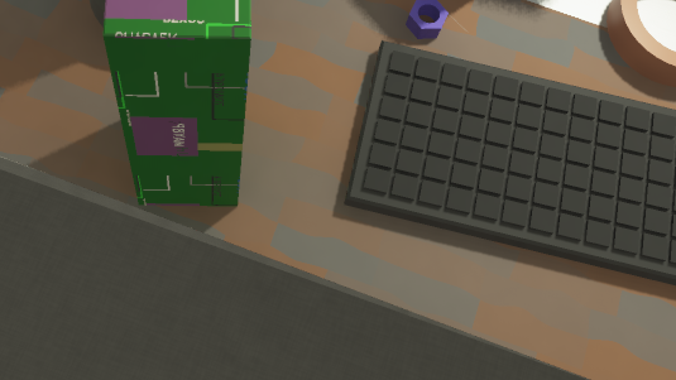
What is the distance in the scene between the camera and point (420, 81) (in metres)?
0.611

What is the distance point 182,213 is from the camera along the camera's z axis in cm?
56.4

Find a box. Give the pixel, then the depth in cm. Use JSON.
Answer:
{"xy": [181, 52], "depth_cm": 39.3}

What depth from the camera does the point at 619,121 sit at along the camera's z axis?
620 mm

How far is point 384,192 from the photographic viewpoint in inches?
22.57

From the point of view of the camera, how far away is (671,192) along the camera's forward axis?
60.7 cm

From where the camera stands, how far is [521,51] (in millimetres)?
654

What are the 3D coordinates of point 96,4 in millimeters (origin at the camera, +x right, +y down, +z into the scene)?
(-170, -131, 586)

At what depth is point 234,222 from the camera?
0.567m

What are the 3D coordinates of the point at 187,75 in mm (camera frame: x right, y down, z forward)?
(-74, -57, 412)

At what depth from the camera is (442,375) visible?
1.292 metres

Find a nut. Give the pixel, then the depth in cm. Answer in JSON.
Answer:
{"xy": [428, 10], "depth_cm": 64.9}

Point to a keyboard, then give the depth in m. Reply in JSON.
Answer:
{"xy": [591, 178], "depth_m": 0.601}

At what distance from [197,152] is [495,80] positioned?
0.240 m

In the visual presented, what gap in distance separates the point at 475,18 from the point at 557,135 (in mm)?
115
